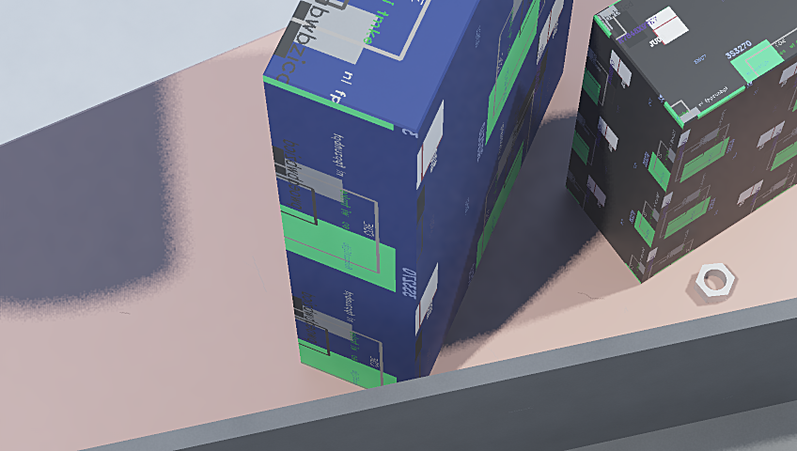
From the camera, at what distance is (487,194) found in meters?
0.94

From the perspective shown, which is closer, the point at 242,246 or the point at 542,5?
the point at 542,5

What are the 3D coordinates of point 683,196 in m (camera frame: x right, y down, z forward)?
(0.124, -0.012, 0.925)

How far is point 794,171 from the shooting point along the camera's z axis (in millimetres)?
999

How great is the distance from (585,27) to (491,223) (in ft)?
0.41

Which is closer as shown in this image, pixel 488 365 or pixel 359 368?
pixel 488 365

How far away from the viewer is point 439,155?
2.537 feet

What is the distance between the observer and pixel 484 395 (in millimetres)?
866

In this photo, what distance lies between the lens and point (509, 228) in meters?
1.01

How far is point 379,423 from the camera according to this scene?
0.87m

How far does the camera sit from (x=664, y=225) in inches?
37.19

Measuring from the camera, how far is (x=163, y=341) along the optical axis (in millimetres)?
990

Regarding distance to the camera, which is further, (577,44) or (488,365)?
(577,44)

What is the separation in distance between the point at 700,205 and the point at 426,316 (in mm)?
143

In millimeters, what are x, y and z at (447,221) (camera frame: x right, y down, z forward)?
(20, -2, 855)

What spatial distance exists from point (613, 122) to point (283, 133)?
20.6cm

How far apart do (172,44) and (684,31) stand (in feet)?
4.19
